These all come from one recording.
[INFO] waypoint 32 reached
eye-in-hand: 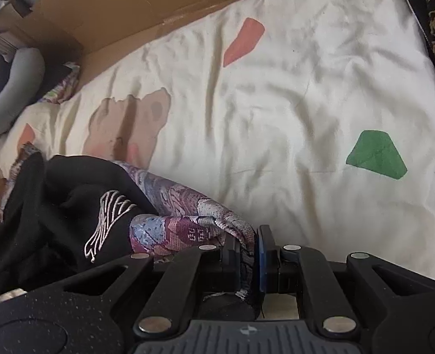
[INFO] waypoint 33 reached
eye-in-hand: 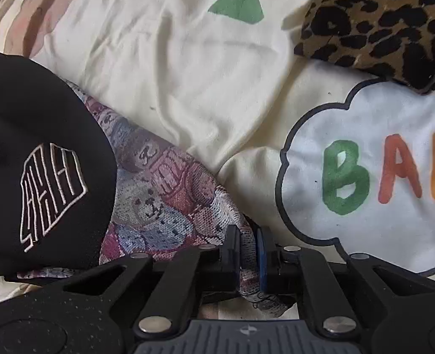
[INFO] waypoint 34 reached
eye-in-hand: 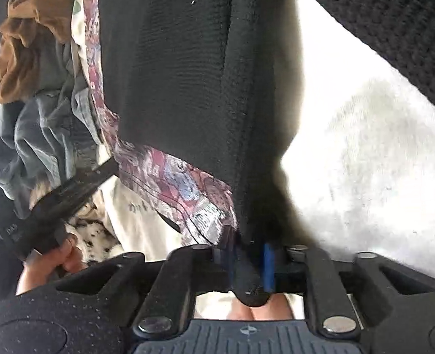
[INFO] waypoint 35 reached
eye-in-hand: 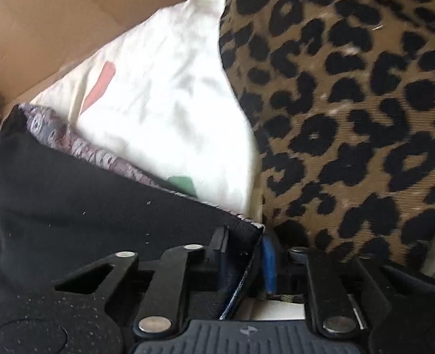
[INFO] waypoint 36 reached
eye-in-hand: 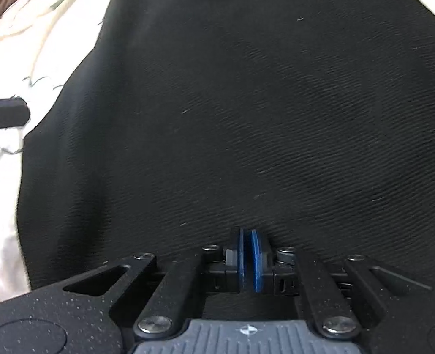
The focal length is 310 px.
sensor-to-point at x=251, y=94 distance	20.1 centimeters.
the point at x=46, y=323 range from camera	5.5 centimeters.
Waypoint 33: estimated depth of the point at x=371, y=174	16.5 centimeters.
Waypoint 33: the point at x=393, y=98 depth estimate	16.4 centimeters.
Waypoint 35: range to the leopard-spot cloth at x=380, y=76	13.0 centimeters.
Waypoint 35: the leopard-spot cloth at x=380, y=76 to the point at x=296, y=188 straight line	7.8 centimeters.
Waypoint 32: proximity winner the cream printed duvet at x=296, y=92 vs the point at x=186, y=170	The cream printed duvet at x=296, y=92.
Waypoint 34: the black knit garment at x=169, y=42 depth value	15.7 centimeters.
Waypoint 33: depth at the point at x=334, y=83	18.0 centimeters.
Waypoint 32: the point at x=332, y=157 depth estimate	26.8 centimeters.
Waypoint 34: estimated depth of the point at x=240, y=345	5.2 centimeters.
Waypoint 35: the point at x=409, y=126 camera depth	12.6 centimeters.
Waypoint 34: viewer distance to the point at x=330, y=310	6.0 centimeters.
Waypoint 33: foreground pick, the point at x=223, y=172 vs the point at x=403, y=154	The point at x=403, y=154.
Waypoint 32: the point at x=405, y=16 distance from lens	25.5 centimeters.
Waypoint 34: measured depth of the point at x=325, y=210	10.6 centimeters.
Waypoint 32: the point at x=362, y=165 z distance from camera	25.0 centimeters.
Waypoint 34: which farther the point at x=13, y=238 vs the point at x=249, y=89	The point at x=13, y=238.
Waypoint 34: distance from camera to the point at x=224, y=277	9.5 centimeters.
